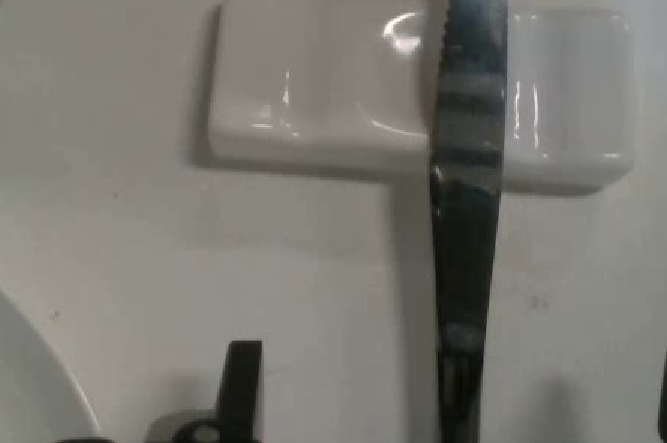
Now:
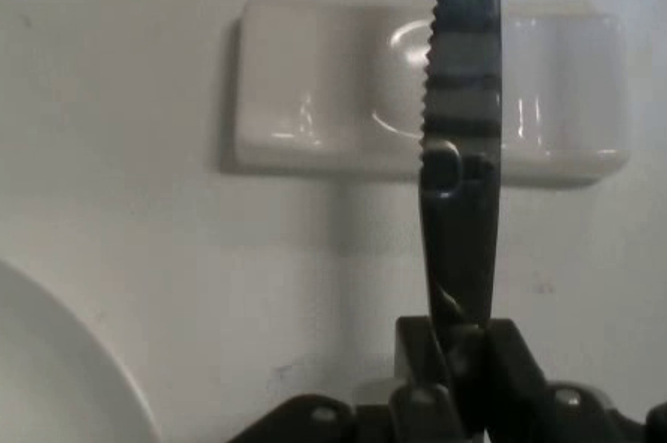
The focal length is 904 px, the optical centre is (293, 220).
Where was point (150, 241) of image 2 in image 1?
[119, 237]
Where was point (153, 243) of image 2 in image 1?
[122, 238]
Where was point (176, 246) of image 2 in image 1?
[146, 242]
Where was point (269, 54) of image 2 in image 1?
[249, 40]
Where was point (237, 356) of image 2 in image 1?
[206, 363]
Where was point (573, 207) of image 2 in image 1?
[572, 216]
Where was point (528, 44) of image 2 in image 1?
[528, 38]
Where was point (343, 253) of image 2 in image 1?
[325, 257]
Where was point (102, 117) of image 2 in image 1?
[73, 103]
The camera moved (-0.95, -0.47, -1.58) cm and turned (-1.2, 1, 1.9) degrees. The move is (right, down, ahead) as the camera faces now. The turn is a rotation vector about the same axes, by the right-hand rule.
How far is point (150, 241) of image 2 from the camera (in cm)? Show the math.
Match in image 1: (119, 237)
Lens distortion: small
Corrected for the turn = (119, 237) rotated by (1.2, -1, -1.9) degrees = (103, 224)
Parallax in x = 103 - 150 = -47 px
Pixels from centre = 103 - 293 = -190 px
Depth = (focal length · move right - pixels from centre · move ahead) / parallax = (904 · (-0.95) - (-190) · (-1.58)) / (-47) = (-858.8 - 300.2) / (-47) = -1159 / (-47) = 24.7 cm
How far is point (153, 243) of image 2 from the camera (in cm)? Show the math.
Match in image 1: (122, 238)
Lens distortion: small
Corrected for the turn = (122, 238) rotated by (1.2, -1, -1.9) degrees = (106, 225)
Parallax in x = 106 - 153 = -47 px
Pixels from centre = 106 - 293 = -187 px
Depth = (focal length · move right - pixels from centre · move ahead) / parallax = (904 · (-0.95) - (-187) · (-1.58)) / (-47) = (-858.8 - 295.46) / (-47) = -1154.26 / (-47) = 24.6 cm
